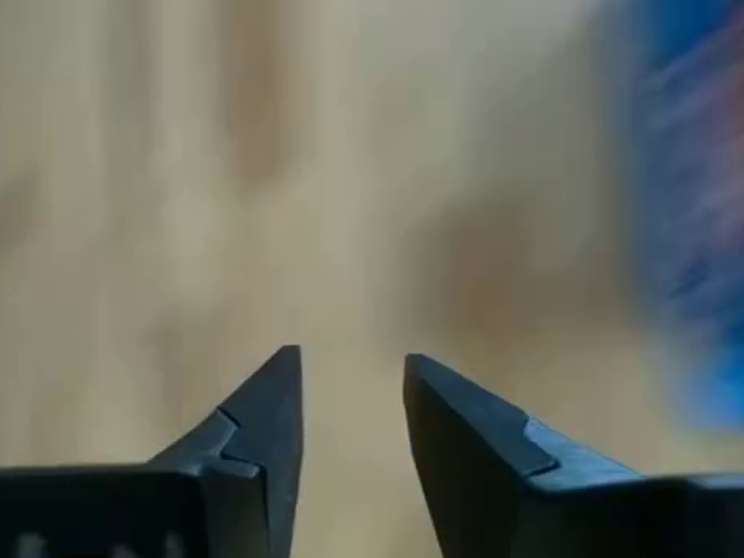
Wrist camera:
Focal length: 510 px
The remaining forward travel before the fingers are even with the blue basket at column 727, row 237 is 65 millimeters.
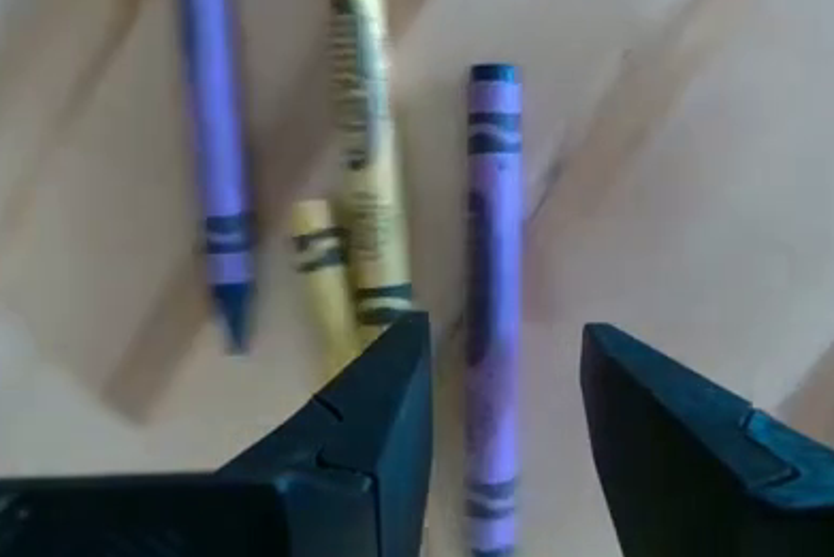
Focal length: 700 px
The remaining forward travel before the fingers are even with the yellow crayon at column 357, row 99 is 21 millimeters.
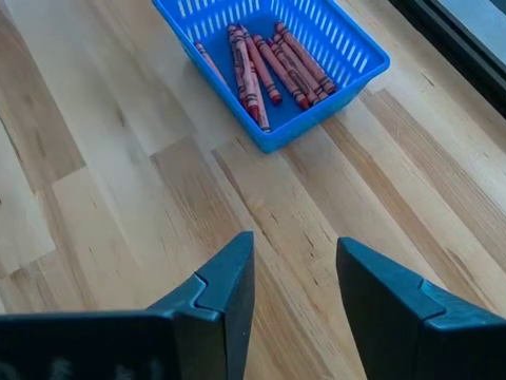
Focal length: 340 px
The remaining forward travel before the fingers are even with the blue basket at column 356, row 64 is 191 millimeters.
